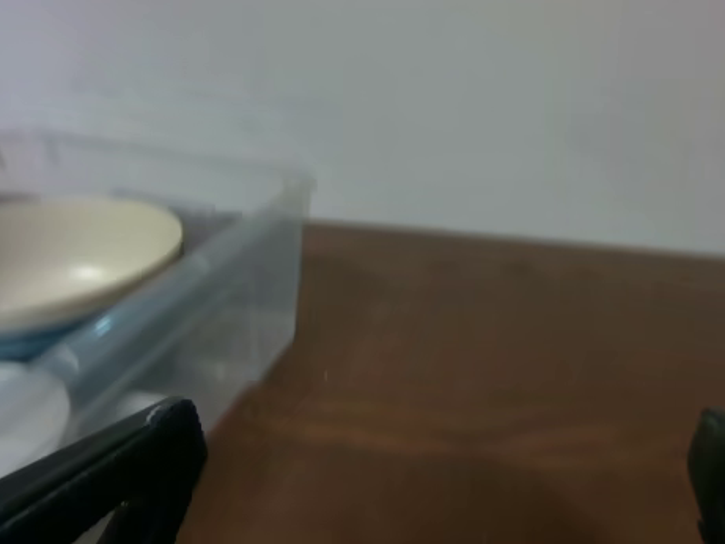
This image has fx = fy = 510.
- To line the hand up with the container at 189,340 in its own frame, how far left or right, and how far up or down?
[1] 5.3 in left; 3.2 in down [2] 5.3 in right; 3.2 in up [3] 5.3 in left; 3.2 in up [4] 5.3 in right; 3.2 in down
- [1] 5.3 in left; 3.2 in down
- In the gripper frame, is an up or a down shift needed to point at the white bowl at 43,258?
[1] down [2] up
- [1] down
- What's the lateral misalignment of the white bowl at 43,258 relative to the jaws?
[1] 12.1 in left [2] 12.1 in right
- [1] 12.1 in left
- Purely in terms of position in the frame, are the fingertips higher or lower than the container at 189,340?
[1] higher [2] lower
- [2] lower
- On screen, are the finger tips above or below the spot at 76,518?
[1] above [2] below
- [1] above
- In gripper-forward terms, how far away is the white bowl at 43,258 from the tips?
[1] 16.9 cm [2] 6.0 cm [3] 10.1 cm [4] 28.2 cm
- [4] 28.2 cm
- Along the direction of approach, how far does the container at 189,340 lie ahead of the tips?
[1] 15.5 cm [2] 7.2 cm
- [1] 15.5 cm
